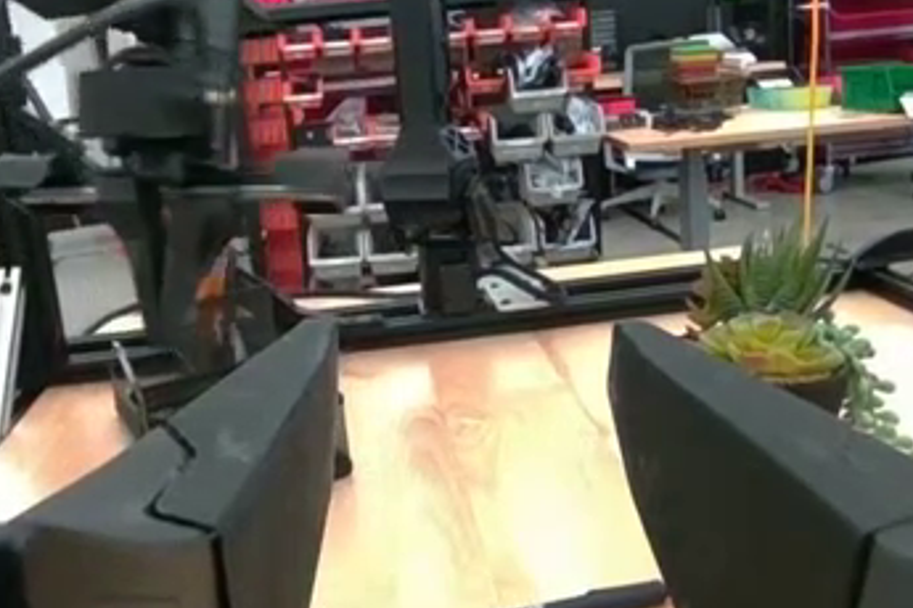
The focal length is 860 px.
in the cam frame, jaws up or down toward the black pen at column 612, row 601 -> Down
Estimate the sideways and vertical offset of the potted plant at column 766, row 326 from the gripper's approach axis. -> Right: 19.8 centimeters and down: 17.4 centimeters
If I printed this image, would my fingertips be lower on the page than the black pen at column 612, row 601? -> No
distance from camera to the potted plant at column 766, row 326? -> 47.9 centimeters
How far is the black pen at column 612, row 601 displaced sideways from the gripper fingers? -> Right: 8.7 centimeters
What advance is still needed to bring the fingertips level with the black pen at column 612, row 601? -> 19.7 centimeters
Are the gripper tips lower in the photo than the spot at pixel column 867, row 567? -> No
